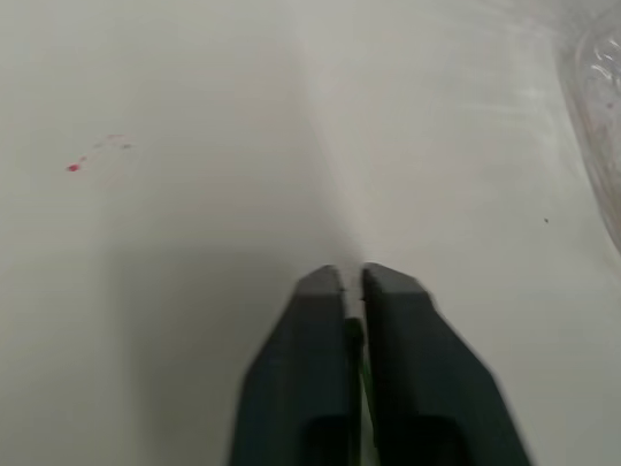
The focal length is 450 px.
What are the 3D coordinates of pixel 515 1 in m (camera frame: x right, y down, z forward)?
(0.098, -0.110, 0.217)

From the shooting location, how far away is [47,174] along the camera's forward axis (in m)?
0.088

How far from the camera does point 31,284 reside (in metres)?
0.081

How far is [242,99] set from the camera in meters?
0.116

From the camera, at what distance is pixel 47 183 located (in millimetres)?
87

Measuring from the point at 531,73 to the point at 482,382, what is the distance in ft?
0.588

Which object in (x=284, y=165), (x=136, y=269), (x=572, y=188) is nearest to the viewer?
(x=136, y=269)

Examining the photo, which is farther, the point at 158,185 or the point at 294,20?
the point at 294,20

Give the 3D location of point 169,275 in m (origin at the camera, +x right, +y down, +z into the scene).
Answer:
(-0.028, 0.009, 0.091)

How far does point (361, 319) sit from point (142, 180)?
5.7 centimetres

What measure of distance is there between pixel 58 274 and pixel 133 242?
0.015 metres

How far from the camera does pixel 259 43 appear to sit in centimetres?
12.6

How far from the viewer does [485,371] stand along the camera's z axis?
6.5 cm

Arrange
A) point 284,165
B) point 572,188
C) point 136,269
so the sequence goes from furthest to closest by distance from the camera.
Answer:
point 572,188 > point 284,165 > point 136,269

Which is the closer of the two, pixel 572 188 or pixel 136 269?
pixel 136 269

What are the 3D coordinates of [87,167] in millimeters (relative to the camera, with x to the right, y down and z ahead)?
(-45, -13, 92)

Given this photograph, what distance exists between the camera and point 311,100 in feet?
0.417

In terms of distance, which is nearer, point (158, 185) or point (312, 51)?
point (158, 185)

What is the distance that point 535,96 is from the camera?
0.194 meters

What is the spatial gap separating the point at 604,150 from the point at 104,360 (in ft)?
0.727

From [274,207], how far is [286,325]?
0.043 metres

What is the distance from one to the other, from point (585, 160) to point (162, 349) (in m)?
0.191

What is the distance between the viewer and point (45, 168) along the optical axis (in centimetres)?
8.8
